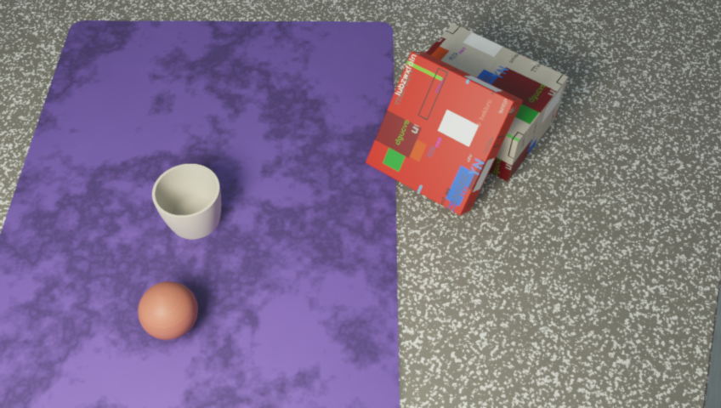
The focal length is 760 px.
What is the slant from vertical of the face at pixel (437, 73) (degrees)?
Approx. 39 deg
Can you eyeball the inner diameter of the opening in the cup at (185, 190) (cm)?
Approx. 5.3 centimetres
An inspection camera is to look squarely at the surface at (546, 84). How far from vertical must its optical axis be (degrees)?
Approx. 0 deg
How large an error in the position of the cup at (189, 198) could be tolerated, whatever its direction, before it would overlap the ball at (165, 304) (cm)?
Approx. 5.4 centimetres
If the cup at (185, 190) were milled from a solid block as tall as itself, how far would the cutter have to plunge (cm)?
Approx. 4.0 centimetres
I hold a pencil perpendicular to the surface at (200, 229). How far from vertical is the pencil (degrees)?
Approx. 81 deg
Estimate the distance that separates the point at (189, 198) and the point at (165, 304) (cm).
Approx. 13.7 centimetres
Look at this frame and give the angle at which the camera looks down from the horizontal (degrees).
Approx. 55 deg
